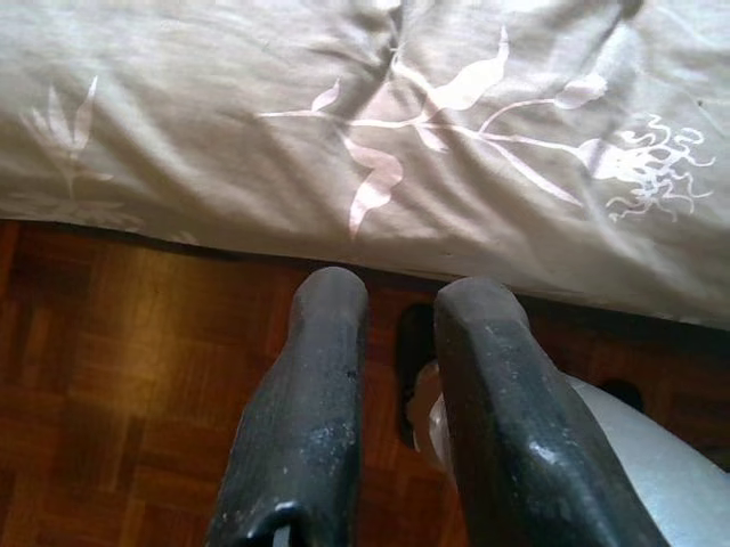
Question: Let me check the distance from the spot at pixel (42,513) to the wooden floor near (127,342). Roughly is fine.
Answer: approx. 312 millimeters

Question: Given the wooden floor near (127,342) and the spot at pixel (383,146), return the one closer to the camera.
Answer: the spot at pixel (383,146)

Question: Calculate the distance from the spot at pixel (383,146) to the spot at pixel (653,430). Roughly is fine.
Answer: approx. 206 millimeters

Question: distance from camera to the spot at pixel (207,164)? Roughly is fine.
Answer: approx. 256 millimeters

Question: Relative to the camera, is the spot at pixel (325,229) farther off than the spot at pixel (42,513)? Return a boolean.
Answer: false

Question: How long would a straight line from the spot at pixel (638,286) to the spot at pixel (623,228) be? Roughly is fine.
Answer: approx. 42 millimeters

